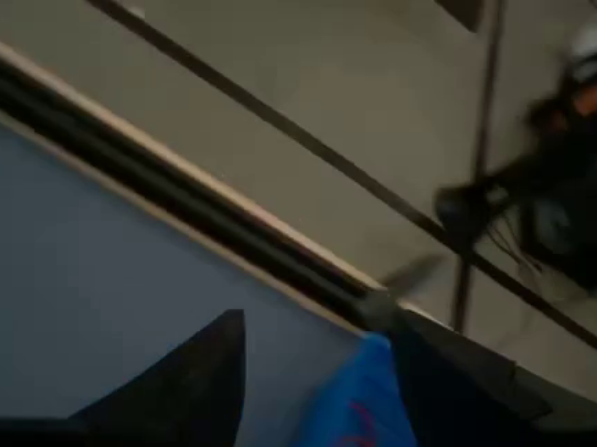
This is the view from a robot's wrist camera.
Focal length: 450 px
> Tell me the along-axis distance from the gripper's tips to the blue basket at pixel [357, 425].
a. 112 mm
b. 235 mm
a
> Using the camera on my hand, how far up or down is the blue basket at pixel [357, 425] from where I point?
a. 130 mm up
b. 130 mm down
b
> Which way must you shift to be aligned with the blue basket at pixel [357, 425]: left or right?
a. left
b. right
b
